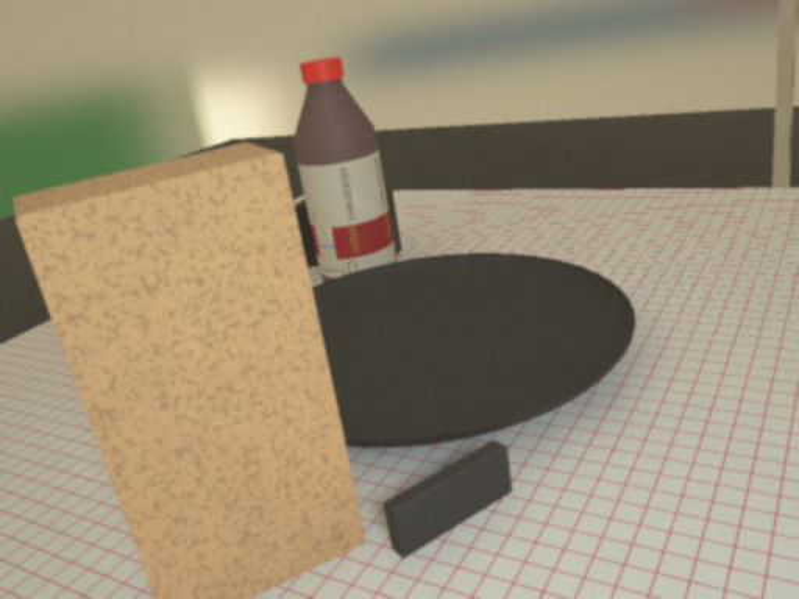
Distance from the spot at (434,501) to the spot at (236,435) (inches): 3
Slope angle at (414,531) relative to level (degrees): 90
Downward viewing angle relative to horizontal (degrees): 22
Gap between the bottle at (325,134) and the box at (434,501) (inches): 10
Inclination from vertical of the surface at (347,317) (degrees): 88
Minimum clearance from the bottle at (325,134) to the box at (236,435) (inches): 10
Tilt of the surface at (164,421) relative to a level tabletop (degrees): 90
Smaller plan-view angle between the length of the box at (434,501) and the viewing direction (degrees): 59
